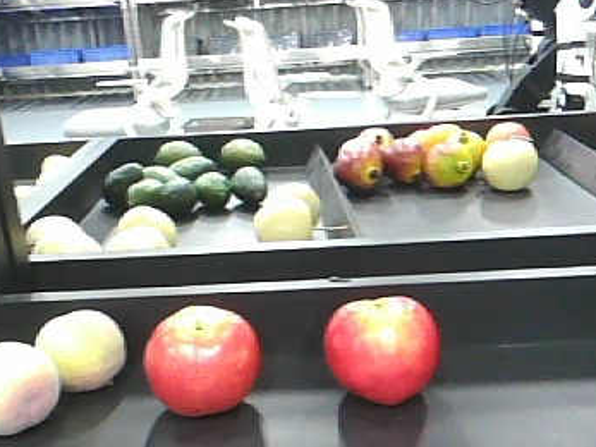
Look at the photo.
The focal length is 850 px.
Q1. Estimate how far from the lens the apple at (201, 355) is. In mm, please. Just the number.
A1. 692

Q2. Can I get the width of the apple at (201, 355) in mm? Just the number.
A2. 98

